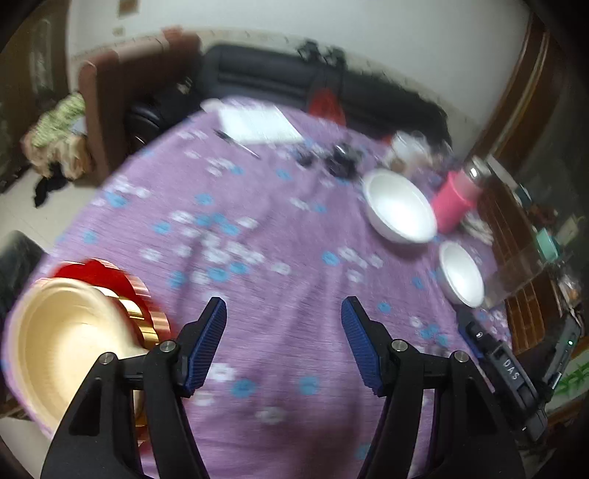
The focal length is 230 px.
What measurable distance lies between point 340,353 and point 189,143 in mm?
440

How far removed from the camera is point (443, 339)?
26.4cm

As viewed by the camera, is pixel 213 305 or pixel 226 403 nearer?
pixel 213 305

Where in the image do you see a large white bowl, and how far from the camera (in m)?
(399, 206), 0.385 m

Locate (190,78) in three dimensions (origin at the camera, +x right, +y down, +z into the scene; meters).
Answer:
(-0.635, -1.118, 1.161)

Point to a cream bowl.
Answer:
(62,342)

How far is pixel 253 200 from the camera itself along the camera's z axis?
0.34 m

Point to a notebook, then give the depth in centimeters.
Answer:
(257, 123), 49.2 centimeters

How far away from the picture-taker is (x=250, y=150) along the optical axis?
1.390ft

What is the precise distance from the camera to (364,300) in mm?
280

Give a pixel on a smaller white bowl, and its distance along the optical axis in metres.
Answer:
[461, 275], 0.336 metres

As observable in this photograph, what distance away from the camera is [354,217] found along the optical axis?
14.43 inches

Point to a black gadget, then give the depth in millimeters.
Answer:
[342,162], 406 millimeters

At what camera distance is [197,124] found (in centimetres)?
44.5

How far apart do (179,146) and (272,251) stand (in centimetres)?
28.9

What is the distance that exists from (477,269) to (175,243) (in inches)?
20.43

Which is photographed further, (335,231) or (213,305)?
(335,231)

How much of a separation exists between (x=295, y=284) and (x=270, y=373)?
112mm

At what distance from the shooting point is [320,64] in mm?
1088

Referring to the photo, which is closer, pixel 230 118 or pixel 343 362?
pixel 343 362

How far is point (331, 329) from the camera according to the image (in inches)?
9.70

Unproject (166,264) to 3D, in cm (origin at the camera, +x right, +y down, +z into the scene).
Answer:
(-14.0, 2.6, 24.7)
